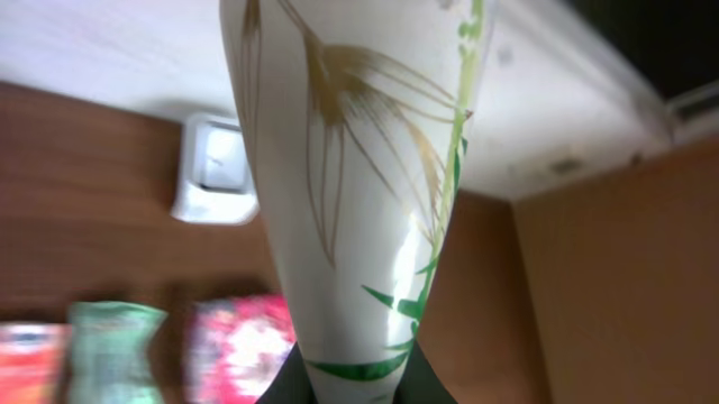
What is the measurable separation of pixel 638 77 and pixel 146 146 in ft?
2.435

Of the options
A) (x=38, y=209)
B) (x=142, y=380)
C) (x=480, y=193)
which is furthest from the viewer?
(x=480, y=193)

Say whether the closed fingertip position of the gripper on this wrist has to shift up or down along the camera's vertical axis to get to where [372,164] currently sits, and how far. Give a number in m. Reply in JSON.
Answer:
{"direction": "up", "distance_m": 0.040}

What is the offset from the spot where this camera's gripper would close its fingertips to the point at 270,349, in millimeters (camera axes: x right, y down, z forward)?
(-107, 140, 335)

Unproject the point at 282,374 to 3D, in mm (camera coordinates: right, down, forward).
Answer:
(-14, 30, 63)

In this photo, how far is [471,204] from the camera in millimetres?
891

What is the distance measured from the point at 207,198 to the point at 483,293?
0.629 metres

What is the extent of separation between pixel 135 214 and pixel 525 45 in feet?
1.688

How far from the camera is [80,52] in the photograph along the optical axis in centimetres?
38.1

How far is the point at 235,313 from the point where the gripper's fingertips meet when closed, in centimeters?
37.1

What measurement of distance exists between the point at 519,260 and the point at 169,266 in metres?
0.827

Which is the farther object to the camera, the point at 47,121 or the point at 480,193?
the point at 480,193

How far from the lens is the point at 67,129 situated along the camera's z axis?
42.4 centimetres

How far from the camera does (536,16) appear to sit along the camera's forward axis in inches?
15.75

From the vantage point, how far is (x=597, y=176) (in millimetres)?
871

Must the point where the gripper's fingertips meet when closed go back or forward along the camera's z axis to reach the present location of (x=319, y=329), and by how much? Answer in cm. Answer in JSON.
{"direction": "back", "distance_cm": 3.0}

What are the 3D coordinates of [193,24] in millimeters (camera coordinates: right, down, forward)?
(-168, -179, 362)

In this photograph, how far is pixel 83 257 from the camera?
398 millimetres

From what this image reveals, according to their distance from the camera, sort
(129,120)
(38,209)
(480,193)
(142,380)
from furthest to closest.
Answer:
(480,193), (129,120), (38,209), (142,380)

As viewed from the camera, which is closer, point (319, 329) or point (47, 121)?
point (319, 329)

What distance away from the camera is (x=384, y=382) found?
6.6 centimetres

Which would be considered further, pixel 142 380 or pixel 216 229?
pixel 216 229

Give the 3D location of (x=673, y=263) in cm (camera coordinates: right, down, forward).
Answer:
(63.6, 12.3, 73.5)

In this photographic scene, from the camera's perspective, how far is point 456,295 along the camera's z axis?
0.758m

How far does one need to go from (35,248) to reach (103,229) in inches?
2.42

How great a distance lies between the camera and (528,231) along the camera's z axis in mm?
978

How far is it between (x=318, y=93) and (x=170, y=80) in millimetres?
455
